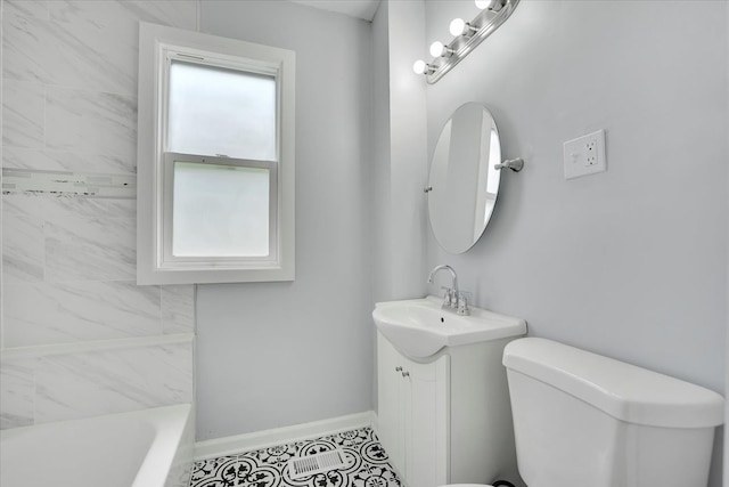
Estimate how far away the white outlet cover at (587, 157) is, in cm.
94.9
